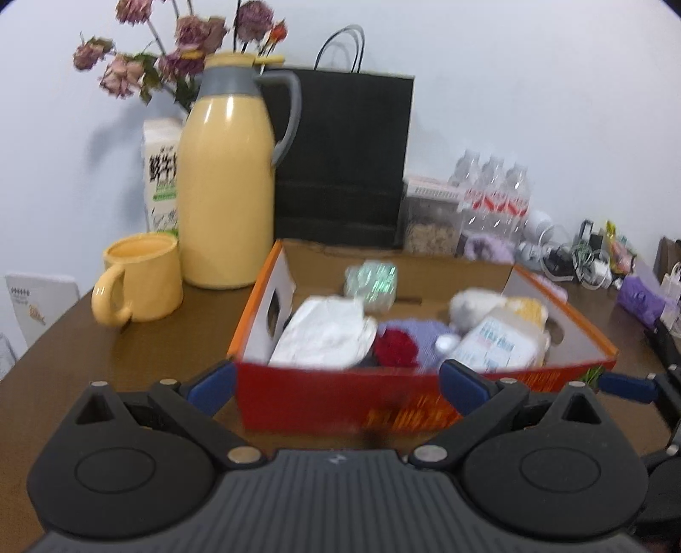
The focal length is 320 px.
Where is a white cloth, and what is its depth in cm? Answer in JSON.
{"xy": [330, 334], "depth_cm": 25.2}
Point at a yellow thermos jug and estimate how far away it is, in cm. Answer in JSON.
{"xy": [228, 152], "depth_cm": 34.6}
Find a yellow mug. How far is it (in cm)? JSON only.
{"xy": [140, 283], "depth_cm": 30.1}
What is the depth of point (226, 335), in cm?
32.1
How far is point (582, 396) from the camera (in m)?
0.074
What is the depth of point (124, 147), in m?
0.555
